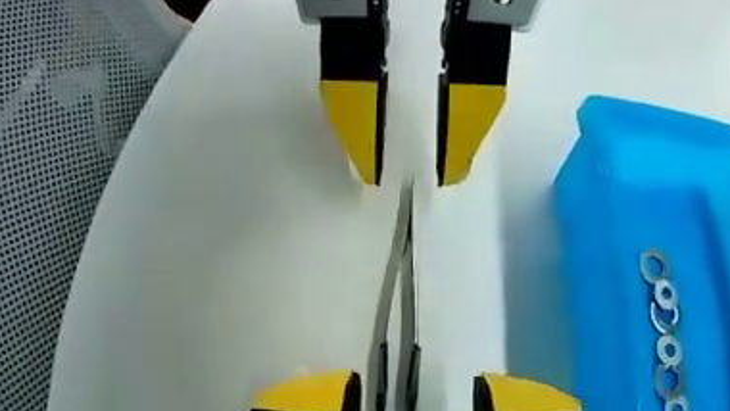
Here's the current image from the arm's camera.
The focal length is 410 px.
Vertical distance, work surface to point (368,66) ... 6.7cm.
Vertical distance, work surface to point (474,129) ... 4.9cm.
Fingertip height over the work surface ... 1.9cm.
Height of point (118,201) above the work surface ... 0.0cm.
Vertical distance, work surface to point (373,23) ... 8.0cm.
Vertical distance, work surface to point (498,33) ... 8.1cm.
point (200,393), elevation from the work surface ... 0.0cm.
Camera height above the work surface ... 15.7cm.
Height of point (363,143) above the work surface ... 4.2cm.
